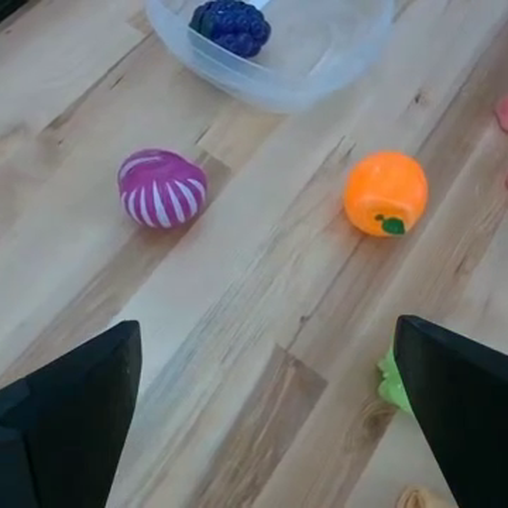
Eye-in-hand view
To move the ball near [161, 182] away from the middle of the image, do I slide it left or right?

Left.

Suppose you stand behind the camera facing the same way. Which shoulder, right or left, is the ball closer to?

Left.

